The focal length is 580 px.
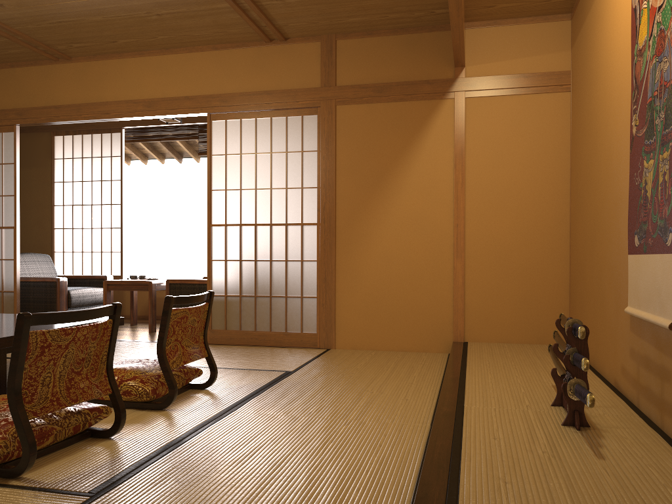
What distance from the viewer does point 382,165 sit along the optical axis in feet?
14.9

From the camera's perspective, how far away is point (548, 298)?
427 cm

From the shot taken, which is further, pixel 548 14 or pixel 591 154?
pixel 548 14

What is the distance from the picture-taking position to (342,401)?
116 inches

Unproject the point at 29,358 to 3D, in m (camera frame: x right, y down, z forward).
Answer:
(-1.02, 0.32, 1.94)

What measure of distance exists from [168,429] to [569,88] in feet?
11.7

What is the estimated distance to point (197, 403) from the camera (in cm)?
288

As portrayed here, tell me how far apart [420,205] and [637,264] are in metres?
2.17

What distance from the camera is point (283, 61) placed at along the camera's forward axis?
472cm

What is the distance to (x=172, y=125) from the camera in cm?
683

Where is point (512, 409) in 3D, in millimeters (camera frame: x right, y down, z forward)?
(739, 611, 2433)

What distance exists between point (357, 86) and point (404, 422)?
9.47 ft

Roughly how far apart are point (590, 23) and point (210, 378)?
121 inches

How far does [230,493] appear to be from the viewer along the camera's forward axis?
179cm

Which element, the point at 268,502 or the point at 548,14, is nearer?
the point at 268,502

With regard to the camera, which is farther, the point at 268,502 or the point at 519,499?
the point at 268,502

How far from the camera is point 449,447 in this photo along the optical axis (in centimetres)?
194

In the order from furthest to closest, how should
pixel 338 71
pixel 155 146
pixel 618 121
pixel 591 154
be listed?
pixel 155 146 → pixel 338 71 → pixel 591 154 → pixel 618 121

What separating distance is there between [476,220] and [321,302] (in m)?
1.36

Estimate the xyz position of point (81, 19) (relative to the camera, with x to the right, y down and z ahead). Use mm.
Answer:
(-1901, -1821, 4338)

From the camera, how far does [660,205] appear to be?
7.06 ft

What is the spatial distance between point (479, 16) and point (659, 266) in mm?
2801

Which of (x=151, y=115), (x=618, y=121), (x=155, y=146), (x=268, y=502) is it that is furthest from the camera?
(x=155, y=146)
